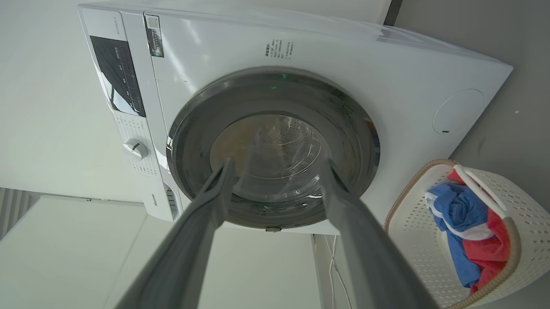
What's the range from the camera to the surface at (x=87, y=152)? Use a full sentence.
From the lens, the surface at (x=87, y=152) is about 1379 mm away.

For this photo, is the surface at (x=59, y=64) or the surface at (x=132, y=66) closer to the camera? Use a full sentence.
In the comparison between the surface at (x=59, y=64) and the surface at (x=132, y=66), the closer to the camera is the surface at (x=132, y=66).

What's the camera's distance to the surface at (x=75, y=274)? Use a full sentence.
The estimated depth of the surface at (x=75, y=274) from the camera is 1124 mm.

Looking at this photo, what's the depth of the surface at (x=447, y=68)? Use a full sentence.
In this image, the depth of the surface at (x=447, y=68) is roughly 395 mm.

